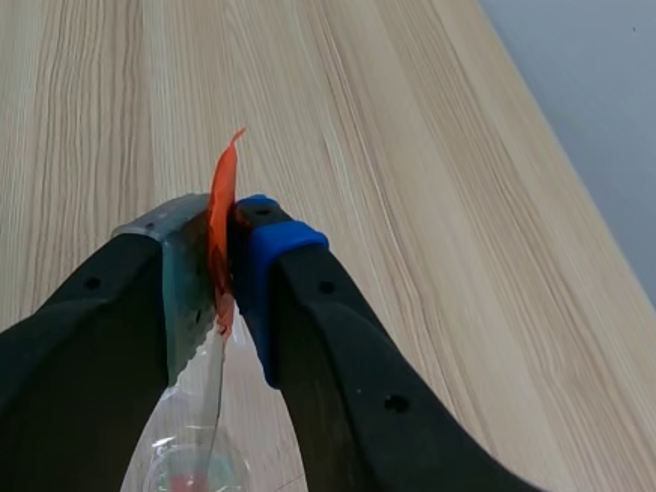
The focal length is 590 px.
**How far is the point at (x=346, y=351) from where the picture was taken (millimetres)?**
76 mm

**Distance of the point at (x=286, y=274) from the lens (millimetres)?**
95 mm

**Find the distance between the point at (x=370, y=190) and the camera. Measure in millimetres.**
466 mm

